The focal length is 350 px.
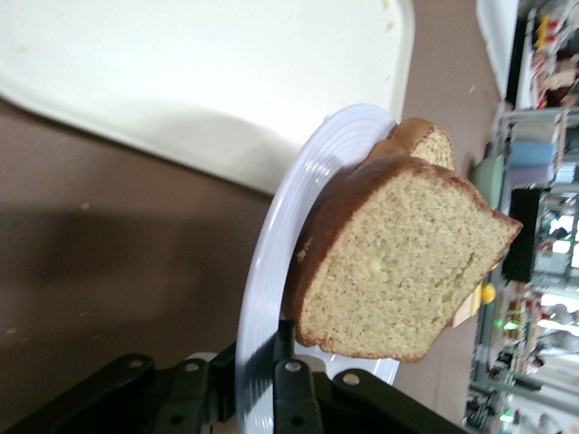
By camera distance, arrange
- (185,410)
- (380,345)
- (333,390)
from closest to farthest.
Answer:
(185,410) < (333,390) < (380,345)

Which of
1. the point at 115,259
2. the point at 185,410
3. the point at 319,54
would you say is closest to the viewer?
the point at 185,410

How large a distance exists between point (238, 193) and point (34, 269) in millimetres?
119

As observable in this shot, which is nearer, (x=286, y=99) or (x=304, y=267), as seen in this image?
(x=304, y=267)

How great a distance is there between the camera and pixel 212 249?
0.713 feet

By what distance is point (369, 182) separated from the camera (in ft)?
0.490

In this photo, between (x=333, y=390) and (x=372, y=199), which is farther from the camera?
(x=372, y=199)

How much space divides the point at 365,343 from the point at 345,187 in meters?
0.086

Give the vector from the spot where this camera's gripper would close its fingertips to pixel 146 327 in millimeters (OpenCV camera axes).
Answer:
(-68, -5, 22)

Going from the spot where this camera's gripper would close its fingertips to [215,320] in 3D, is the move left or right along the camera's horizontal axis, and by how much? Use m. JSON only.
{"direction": "left", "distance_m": 0.039}

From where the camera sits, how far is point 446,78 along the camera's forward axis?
0.604 m

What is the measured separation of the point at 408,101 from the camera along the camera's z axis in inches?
18.39

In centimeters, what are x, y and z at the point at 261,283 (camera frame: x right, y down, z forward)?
(-1.1, 2.3, 13.0)

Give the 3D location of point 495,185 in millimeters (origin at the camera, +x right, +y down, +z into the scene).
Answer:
(489, -85, 838)

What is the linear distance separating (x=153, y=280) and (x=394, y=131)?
0.162m

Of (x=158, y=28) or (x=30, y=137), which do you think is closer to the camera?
(x=30, y=137)

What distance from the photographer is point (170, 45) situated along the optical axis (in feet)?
0.586

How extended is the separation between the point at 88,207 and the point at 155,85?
0.068 m

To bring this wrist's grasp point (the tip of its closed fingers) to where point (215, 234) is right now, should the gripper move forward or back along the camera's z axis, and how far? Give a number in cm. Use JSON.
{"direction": "forward", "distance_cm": 5.5}

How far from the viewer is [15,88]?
0.420 feet

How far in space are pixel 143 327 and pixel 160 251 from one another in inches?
1.61

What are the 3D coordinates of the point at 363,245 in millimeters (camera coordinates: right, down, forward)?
(31, 11, 155)

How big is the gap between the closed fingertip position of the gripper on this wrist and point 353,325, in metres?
0.043

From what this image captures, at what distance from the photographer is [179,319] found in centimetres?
20.3

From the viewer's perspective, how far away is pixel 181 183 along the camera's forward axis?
0.641 ft

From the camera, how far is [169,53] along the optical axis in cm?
17.9

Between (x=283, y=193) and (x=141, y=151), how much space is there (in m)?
0.086
